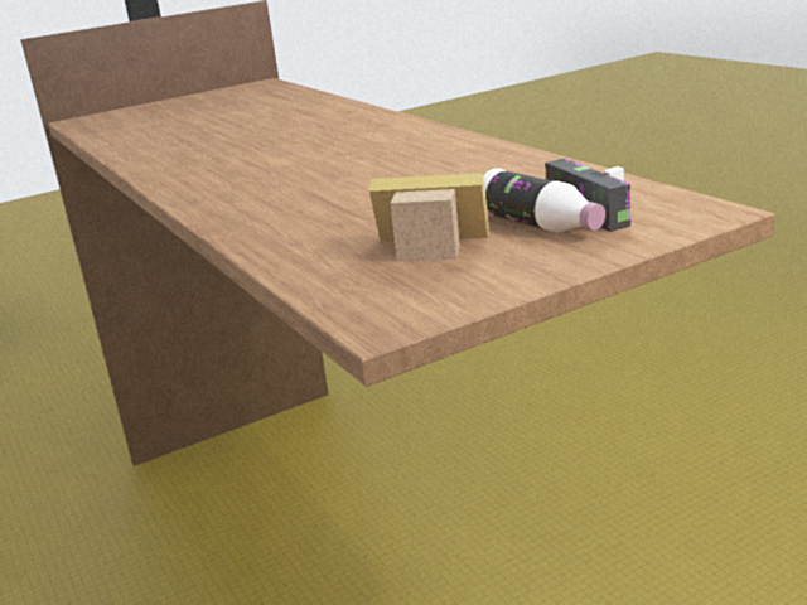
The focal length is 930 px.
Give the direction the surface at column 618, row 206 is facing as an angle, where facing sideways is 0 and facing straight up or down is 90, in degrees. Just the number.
0
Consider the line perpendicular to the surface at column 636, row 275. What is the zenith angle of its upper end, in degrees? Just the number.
90
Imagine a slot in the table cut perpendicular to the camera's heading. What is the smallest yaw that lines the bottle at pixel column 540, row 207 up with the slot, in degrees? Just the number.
52
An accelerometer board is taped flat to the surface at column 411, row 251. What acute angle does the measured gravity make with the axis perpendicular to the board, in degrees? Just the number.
90
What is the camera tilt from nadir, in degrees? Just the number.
66
